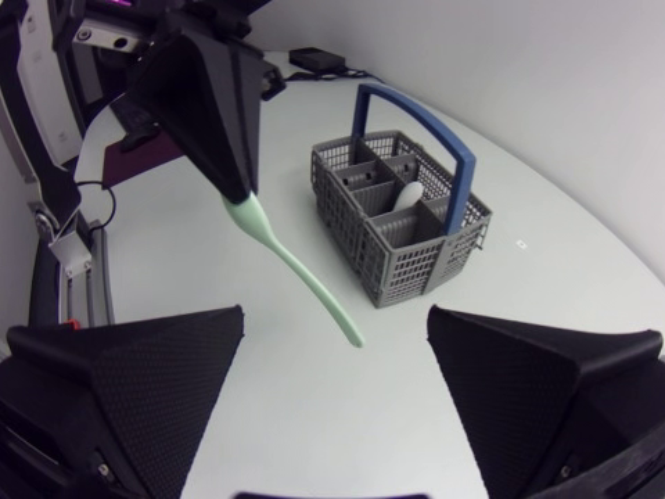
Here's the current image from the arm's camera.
- distance camera to the spot at pixel (238, 72) (cm): 13.3
- more distant: the spot at pixel (504, 22) or the spot at pixel (146, 150): spot at pixel (146, 150)
- nearer to lens (the spot at pixel (370, 470) / the spot at pixel (577, 243)): spot at pixel (370, 470)
- estimated 3D distance, the spot at pixel (370, 470) to the spot at pixel (238, 72) (cm): 34.7
- distance from the spot at pixel (504, 22) to the spot at pixel (448, 63) (cm): 22.0
- which nearer the spot at pixel (448, 63) vs the spot at pixel (574, 85): spot at pixel (574, 85)
- the spot at pixel (577, 243) / the spot at pixel (574, 85) distance (cm): 33.4
